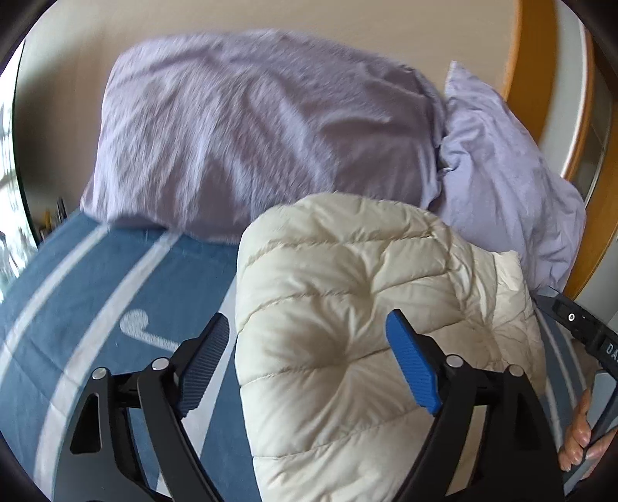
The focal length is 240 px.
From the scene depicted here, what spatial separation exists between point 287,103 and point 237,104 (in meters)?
0.06

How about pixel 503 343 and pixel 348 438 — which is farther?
pixel 503 343

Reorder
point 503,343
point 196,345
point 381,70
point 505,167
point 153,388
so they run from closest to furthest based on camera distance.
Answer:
point 153,388, point 196,345, point 503,343, point 381,70, point 505,167

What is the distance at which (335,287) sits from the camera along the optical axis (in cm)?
15.7

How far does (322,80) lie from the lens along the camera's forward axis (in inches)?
9.70

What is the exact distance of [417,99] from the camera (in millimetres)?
284

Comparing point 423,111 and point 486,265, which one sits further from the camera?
point 423,111

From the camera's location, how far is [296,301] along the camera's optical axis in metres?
0.15

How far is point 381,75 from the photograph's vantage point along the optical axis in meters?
0.26

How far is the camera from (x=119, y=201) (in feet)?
0.80

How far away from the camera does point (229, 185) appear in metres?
0.27

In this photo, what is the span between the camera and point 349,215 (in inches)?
7.73

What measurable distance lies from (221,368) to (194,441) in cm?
7.3

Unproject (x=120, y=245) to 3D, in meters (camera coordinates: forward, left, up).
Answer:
(0.259, 0.266, 0.009)

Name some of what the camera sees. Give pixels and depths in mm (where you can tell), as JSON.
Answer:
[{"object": "folded cream puffer jacket", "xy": [348, 309], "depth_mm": 149}, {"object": "blue bedspread", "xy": [97, 294]}]

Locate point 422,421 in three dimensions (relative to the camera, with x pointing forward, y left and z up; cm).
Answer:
(9.3, -6.1, -9.2)

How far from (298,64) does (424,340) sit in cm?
31.7

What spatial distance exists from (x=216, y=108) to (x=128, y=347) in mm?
277
